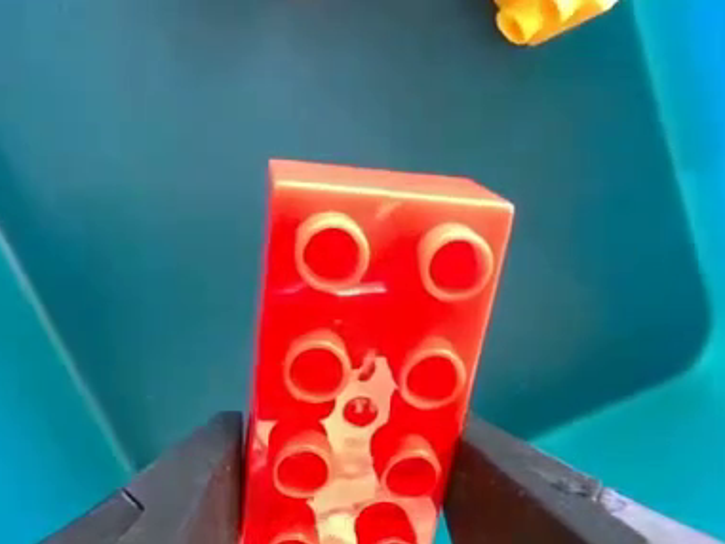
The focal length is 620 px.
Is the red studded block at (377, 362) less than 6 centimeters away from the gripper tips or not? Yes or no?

Yes

